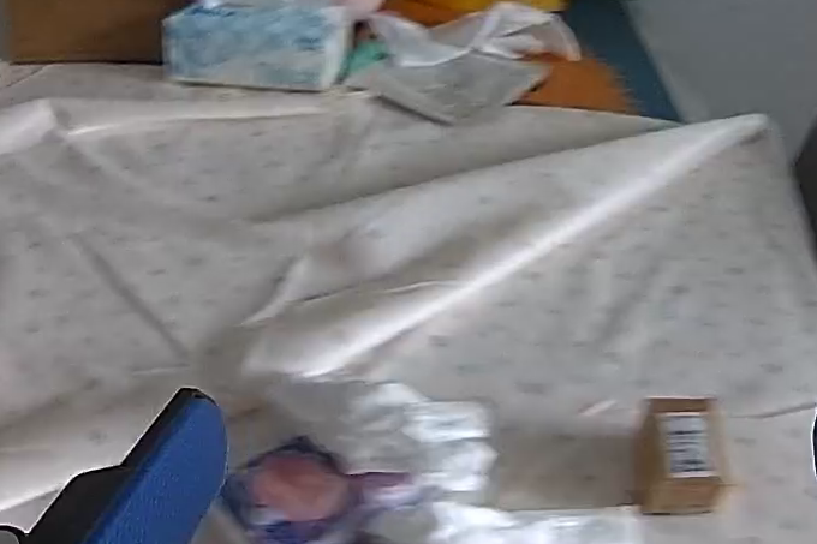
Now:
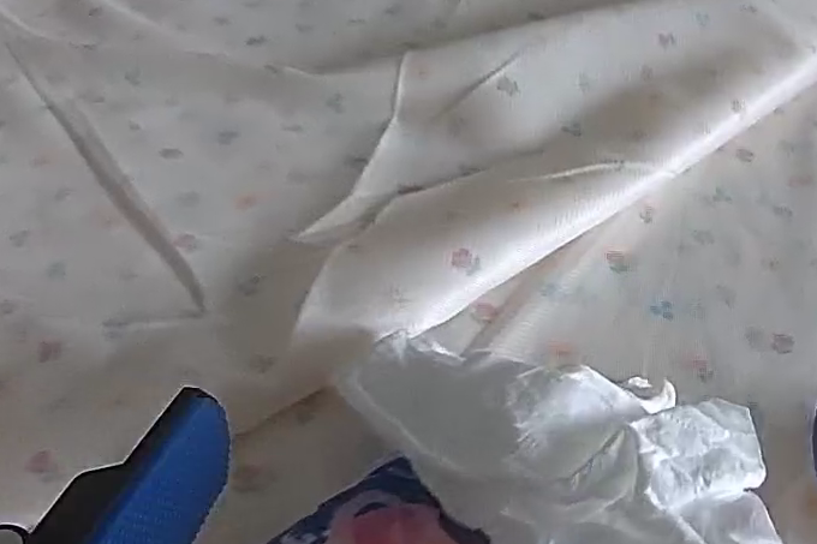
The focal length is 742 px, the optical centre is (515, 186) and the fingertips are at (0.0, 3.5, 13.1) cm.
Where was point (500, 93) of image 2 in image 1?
[369, 237]
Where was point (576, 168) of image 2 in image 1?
[412, 285]
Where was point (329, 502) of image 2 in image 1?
[261, 455]
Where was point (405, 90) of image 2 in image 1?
[309, 235]
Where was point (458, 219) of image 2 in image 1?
[338, 314]
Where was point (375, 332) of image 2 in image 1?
[288, 372]
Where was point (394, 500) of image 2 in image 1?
[296, 452]
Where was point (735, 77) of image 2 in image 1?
[529, 224]
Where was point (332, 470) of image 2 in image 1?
[263, 442]
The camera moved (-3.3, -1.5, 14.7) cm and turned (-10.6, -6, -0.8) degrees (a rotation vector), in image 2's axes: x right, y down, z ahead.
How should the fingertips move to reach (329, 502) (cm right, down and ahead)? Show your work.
In image 1: (261, 455)
Lens distortion: noticeable, but triangulation still works here
With the camera's turn undone = (261, 455) rotated by (10.6, 6, 0.8) degrees = (352, 300)
Parallax in y = 300 - 502 = -202 px
Pixels from centre = 300 - 186 = 114 px
Depth = (focal length × move down - pixels from centre × move ahead) / parallax = (742 × (-1.5) - 114 × 14.7) / (-202) = (-1113 - 1675.8) / (-202) = -2788.8 / (-202) = 13.8 cm
Right of the camera ≈ -3.8 cm
Down from the camera ≈ 6.4 cm
From the fingertips = (right, down, depth) - fingertips = (-3.8, 6.4, 13.8) - (0.0, 3.5, 13.1) = (-3.8, 2.9, 0.7) cm
Between the fingers? no
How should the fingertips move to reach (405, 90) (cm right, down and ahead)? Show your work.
In image 1: (309, 235)
Lens distortion: too large to triangulate
Depth ≈ 26.6 cm
Right of the camera = (x - centre x) × depth / focal length = (405 - 515) × 26.6 / 742 = -3.9 cm
Down from the camera = (y - centre y) × depth / focal length = (90 - 186) × 26.6 / 742 = -3.4 cm
From the fingertips = (right, down, depth) - fingertips = (-3.9, -3.4, 26.6) - (0.0, 3.5, 13.1) = (-3.9, -6.9, 13.5) cm
Between the fingers? no
